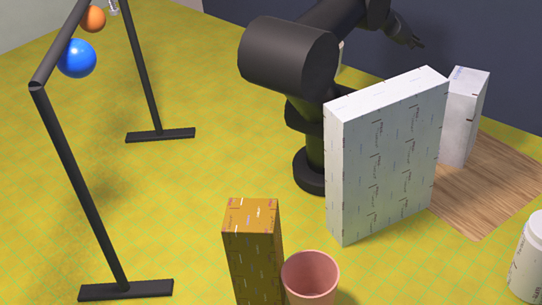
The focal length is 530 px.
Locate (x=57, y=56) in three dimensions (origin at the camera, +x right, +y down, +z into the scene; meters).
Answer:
(-0.273, -0.123, 0.674)

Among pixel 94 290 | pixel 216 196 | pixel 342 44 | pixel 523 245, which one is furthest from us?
pixel 342 44

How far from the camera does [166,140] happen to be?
1.204 m

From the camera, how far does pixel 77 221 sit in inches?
40.70

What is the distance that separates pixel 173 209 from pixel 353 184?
1.261 ft

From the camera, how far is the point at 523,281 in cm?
79.7

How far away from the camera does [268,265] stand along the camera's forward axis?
75.1 cm

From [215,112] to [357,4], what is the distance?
453mm

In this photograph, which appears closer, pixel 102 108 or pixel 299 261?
pixel 299 261

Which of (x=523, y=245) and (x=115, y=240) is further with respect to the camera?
(x=115, y=240)

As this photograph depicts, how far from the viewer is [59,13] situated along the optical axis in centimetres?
167.8

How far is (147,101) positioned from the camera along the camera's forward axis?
3.753 feet

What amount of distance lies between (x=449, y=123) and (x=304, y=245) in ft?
1.190

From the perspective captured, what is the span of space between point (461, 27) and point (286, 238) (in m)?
0.812

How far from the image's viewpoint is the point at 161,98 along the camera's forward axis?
4.388ft

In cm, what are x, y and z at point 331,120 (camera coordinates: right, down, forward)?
(8.9, -4.7, 78.3)

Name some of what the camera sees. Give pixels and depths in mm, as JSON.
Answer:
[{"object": "ball", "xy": [77, 59], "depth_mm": 725}, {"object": "box", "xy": [462, 115], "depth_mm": 978}]

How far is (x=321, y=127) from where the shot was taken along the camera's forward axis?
0.930 m
